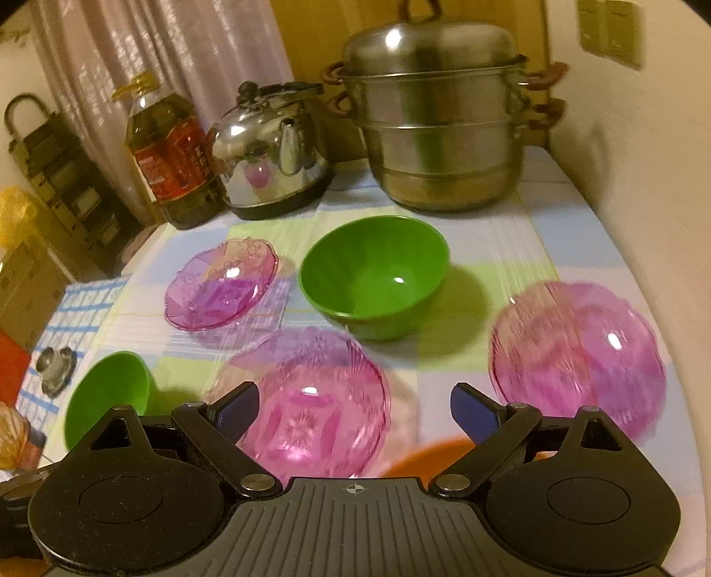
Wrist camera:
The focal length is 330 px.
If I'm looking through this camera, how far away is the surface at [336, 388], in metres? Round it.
roughly 0.31 m

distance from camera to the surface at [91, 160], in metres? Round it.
roughly 1.55 m

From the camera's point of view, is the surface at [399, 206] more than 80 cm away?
no

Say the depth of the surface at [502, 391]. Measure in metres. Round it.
roughly 0.24 m

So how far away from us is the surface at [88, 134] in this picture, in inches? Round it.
roughly 55 in

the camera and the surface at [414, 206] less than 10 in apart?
no

